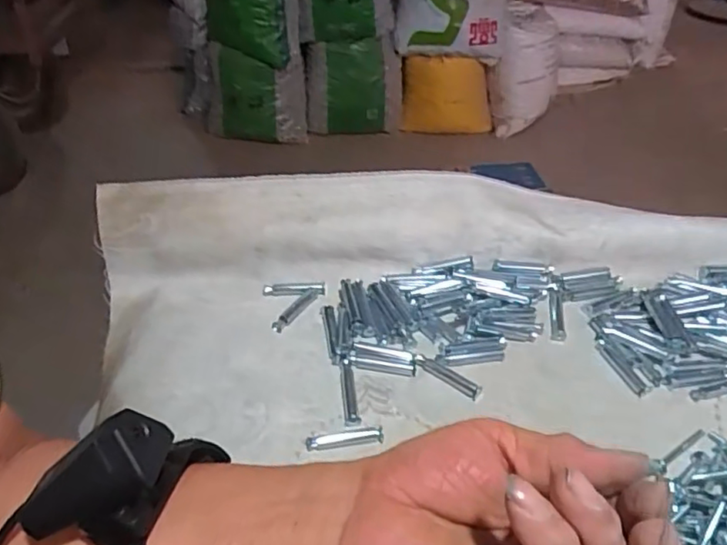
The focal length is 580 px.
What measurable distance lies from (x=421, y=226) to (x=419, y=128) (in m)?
1.651

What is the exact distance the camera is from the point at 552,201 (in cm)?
57.0

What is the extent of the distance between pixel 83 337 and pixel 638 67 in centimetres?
234.4

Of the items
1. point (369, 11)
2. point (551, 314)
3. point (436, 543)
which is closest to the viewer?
point (436, 543)

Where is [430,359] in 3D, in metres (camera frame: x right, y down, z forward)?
(0.056, 0.072, 0.477)

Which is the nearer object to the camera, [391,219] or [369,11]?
[391,219]

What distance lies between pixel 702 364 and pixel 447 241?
23.8cm

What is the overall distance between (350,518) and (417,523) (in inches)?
1.13

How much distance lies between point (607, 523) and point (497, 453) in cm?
6.2

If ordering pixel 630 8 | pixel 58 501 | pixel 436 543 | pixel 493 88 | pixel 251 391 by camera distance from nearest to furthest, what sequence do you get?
pixel 436 543 → pixel 58 501 → pixel 251 391 → pixel 493 88 → pixel 630 8

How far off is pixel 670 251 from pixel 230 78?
5.312 ft

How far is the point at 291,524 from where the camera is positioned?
0.840 feet

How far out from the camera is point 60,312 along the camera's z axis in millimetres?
1362

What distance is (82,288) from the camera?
4.541 feet

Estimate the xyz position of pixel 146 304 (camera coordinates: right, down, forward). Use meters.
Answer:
(-0.195, 0.029, 0.522)

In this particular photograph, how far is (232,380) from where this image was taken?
459mm

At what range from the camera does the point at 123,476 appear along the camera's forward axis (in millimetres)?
253

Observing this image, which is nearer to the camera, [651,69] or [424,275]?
[424,275]

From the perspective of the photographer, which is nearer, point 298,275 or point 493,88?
point 298,275

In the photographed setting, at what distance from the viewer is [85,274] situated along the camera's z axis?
4.590 ft

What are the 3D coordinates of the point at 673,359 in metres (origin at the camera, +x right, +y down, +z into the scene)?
(0.260, 0.073, 0.479)

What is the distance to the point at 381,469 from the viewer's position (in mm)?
263

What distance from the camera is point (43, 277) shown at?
137.9cm
